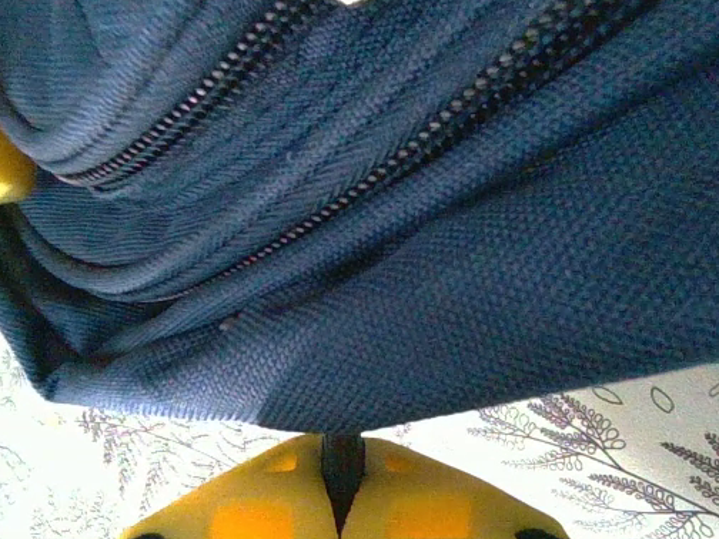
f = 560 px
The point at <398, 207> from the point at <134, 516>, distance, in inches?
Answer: 7.0
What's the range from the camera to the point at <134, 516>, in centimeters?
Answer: 19.6
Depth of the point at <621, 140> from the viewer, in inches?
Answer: 2.5
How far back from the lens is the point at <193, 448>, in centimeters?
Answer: 18.4
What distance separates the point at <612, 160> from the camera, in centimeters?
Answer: 6.2
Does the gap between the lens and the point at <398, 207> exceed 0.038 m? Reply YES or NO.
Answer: YES
